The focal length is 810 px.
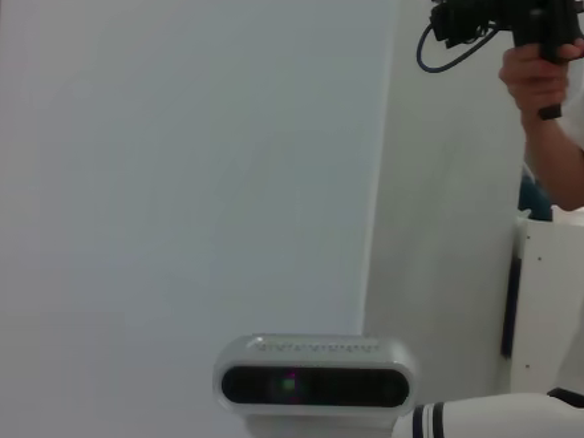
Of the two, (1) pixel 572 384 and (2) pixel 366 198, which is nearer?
(2) pixel 366 198

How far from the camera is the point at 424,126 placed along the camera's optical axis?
1.85 m

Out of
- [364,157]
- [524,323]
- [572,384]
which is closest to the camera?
[364,157]

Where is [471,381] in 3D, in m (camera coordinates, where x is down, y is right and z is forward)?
(0.374, 0.413, 1.875)

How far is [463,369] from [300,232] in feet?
3.90

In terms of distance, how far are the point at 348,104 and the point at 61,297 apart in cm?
34.7

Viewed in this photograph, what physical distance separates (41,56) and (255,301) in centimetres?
32.1

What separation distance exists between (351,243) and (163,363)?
0.23 m

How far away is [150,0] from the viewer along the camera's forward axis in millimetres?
785

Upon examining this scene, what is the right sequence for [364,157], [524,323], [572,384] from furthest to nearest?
[524,323] > [572,384] > [364,157]

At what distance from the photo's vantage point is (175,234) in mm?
806

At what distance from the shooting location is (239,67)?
0.79 m

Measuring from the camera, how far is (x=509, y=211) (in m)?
1.86

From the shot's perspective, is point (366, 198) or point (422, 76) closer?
point (366, 198)

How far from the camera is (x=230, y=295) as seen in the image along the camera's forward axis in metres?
0.81

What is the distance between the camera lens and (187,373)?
82.0cm

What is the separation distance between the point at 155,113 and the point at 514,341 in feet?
4.13

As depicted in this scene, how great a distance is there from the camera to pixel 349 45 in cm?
78.4

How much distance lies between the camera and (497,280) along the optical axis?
1.86 metres

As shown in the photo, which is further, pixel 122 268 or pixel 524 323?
pixel 524 323

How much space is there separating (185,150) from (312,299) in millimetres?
195

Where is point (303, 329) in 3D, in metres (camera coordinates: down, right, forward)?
(0.111, 0.011, 0.812)

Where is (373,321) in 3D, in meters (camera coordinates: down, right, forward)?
(0.239, 0.189, 1.879)
